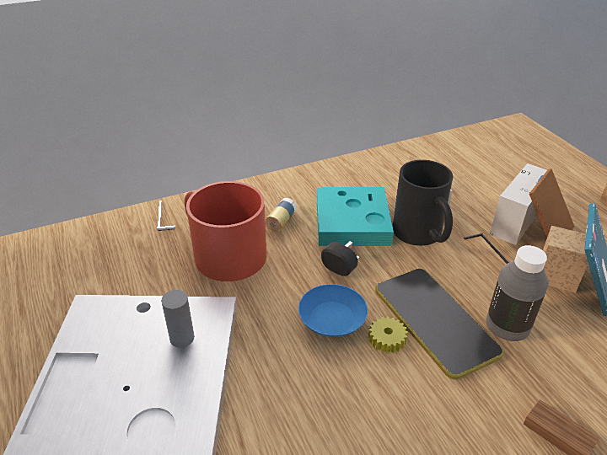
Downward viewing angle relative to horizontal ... 39 deg
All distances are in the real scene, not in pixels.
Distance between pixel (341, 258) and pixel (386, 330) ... 11.2 cm
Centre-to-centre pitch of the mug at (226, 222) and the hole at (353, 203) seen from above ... 19.2 cm
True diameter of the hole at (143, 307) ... 1.7 cm
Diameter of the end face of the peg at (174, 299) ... 2.7 cm
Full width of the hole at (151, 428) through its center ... 4.5 cm
